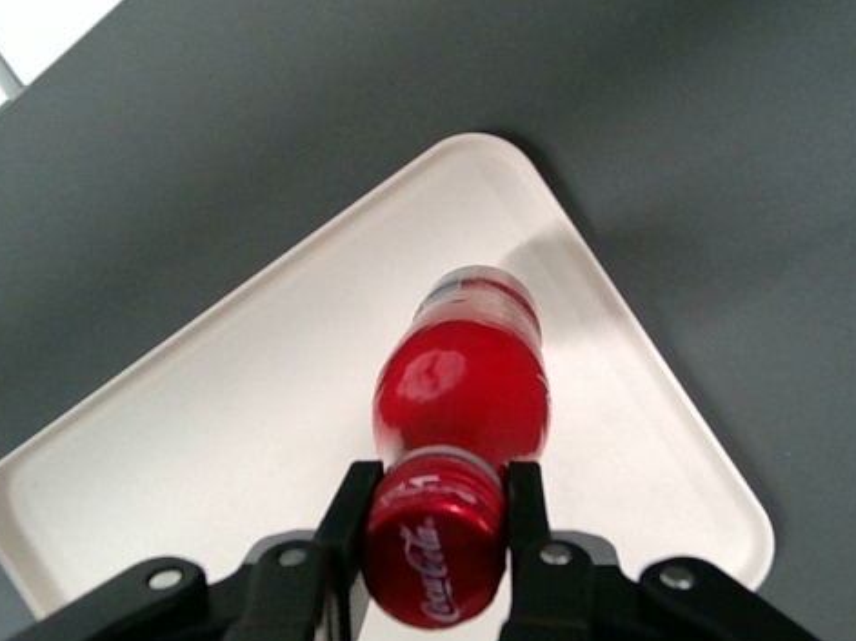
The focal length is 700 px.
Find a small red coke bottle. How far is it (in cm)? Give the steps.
Location: (460, 396)
Edge pixels: (377, 443), (539, 453)
Apparent size = sqrt((539 - 377)^2 + (453 - 443)^2) = 162 px
Actual size: about 3.8 cm
Depth = focal length * actual size / apparent size = 700 * 3.8 / 162 = 16.4 cm
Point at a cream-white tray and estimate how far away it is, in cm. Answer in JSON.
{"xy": [200, 442], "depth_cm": 37.3}
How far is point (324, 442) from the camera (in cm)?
36.2
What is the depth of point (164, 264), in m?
0.370
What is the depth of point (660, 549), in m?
0.342
